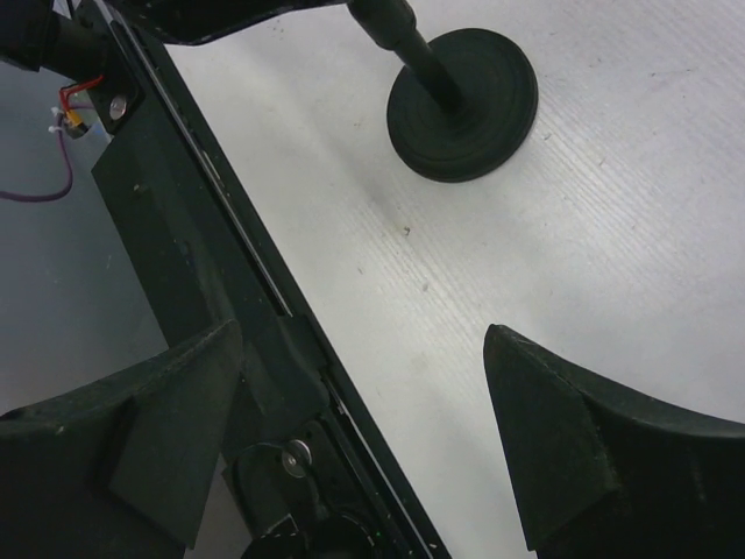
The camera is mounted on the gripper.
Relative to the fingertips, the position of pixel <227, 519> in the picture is lower.
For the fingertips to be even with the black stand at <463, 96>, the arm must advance 22.2 centimeters.
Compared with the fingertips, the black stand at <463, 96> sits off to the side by 6.9 centimeters to the right.
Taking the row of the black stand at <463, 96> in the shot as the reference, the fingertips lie below it.
